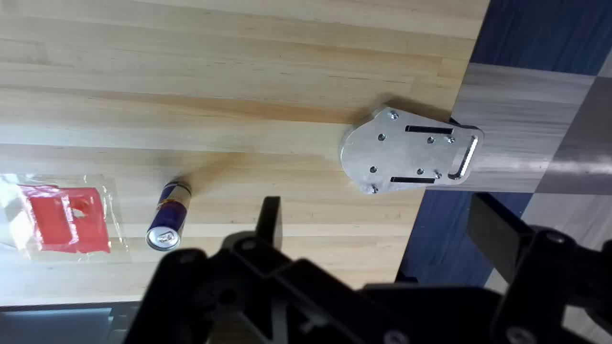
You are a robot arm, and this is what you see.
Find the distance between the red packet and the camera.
around 64.2 centimetres
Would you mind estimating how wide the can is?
around 4.7 centimetres
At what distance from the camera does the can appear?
around 54.6 centimetres
